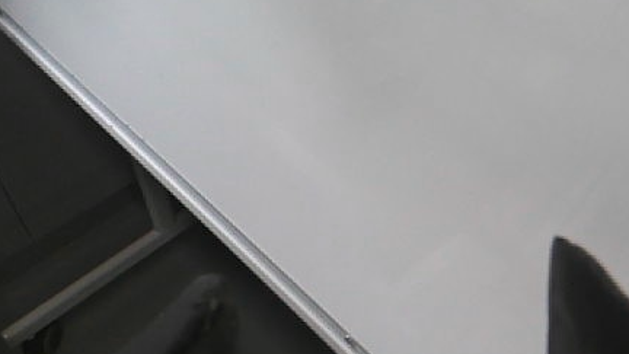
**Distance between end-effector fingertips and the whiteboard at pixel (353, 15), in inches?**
13.8 in

